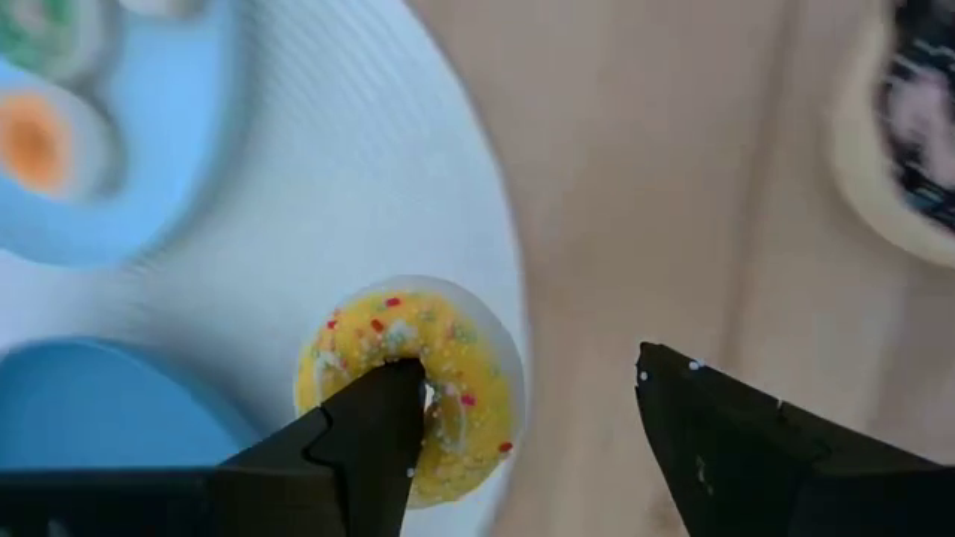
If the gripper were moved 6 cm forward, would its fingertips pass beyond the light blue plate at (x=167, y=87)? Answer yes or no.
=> no
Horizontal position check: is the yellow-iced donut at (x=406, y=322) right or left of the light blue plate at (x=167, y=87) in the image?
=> right
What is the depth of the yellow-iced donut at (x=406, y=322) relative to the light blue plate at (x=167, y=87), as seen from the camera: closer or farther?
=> closer
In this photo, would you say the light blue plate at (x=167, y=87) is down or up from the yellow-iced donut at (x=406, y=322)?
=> up
